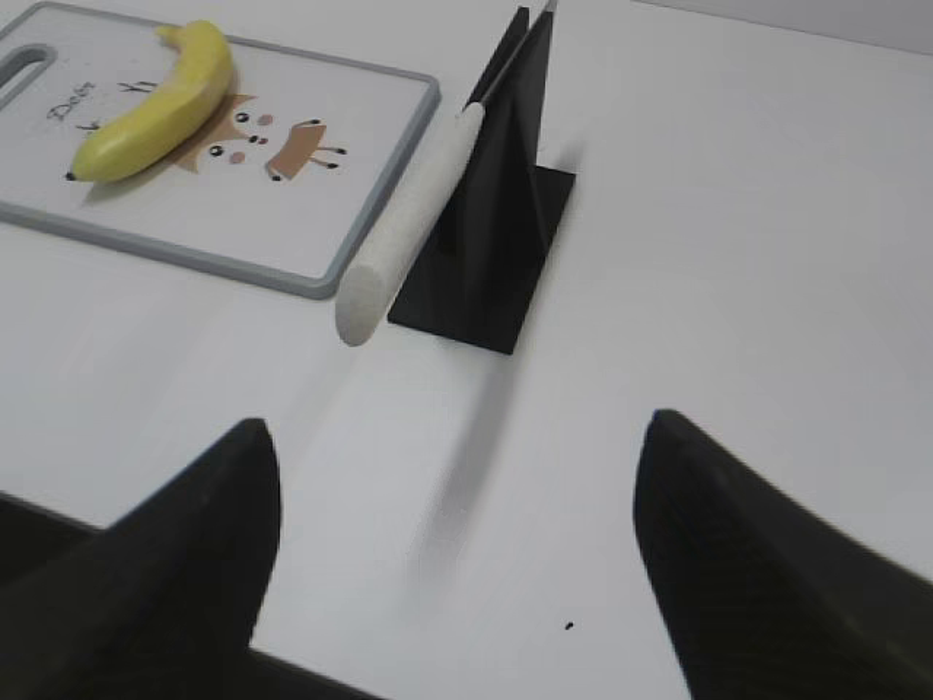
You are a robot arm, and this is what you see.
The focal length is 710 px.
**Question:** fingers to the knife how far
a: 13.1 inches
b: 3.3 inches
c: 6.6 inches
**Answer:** c

